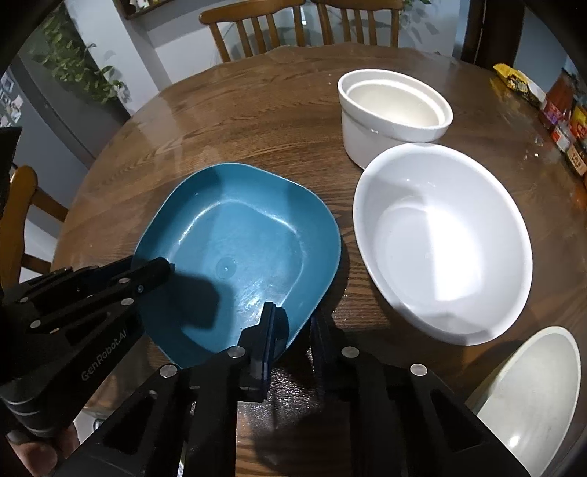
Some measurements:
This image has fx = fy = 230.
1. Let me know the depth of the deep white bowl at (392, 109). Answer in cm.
14.3 cm
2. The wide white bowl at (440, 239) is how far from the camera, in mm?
131 mm
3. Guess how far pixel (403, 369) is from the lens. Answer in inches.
2.7 in
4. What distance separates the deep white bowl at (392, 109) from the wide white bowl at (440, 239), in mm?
108 mm
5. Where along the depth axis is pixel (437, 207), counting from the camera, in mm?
131 mm
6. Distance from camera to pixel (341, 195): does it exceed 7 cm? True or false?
true
